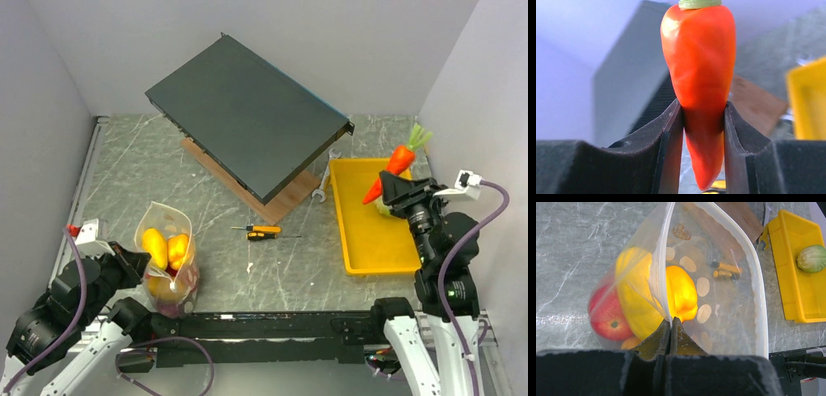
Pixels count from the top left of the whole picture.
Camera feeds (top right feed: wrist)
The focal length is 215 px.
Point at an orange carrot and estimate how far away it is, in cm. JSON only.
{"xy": [699, 57], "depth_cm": 10.0}
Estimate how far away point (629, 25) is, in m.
0.556
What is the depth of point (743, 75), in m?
0.661
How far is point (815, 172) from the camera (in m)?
0.030
